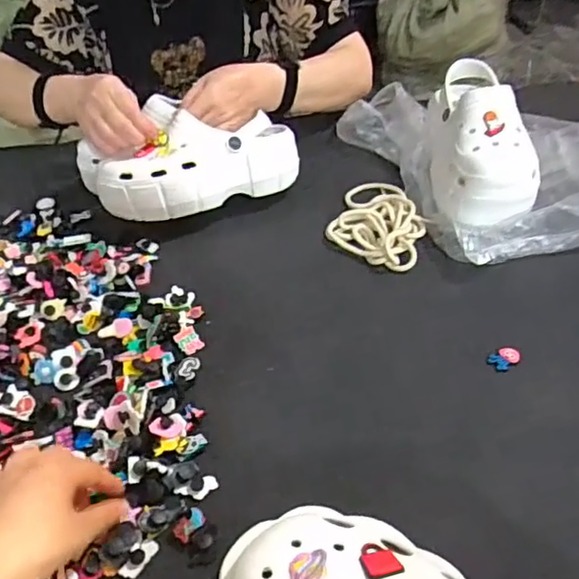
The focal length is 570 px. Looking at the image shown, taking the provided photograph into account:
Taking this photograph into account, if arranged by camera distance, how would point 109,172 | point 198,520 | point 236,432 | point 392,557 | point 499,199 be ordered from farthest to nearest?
point 109,172 > point 499,199 > point 236,432 > point 198,520 > point 392,557

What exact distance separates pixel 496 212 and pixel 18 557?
1.772 feet

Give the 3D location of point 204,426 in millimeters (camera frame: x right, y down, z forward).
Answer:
(-74, 121, 491)

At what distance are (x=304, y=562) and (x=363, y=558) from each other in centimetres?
3.6

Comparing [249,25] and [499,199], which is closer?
[499,199]

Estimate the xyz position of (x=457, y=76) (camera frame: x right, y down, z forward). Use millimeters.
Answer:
(214, -269, 744)

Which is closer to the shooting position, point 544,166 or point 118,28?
point 544,166

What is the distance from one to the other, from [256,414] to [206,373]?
0.228 ft

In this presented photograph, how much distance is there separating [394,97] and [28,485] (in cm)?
68.1

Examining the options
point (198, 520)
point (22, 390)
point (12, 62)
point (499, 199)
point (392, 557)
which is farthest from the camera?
point (12, 62)

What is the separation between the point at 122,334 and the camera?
0.586 m

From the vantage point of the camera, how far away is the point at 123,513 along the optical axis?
1.402 feet

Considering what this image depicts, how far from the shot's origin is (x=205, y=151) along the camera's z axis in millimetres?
690

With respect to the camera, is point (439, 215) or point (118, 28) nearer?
point (439, 215)

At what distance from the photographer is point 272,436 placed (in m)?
0.483

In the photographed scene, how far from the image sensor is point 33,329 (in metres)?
0.603

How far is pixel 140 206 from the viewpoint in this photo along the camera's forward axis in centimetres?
68.3

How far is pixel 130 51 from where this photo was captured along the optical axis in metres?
1.015

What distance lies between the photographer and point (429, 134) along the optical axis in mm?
726

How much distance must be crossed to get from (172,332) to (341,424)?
0.199m

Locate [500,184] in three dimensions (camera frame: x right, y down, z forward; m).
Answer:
(0.229, -0.113, 0.623)

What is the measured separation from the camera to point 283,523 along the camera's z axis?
35.6cm

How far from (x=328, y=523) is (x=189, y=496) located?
139 mm
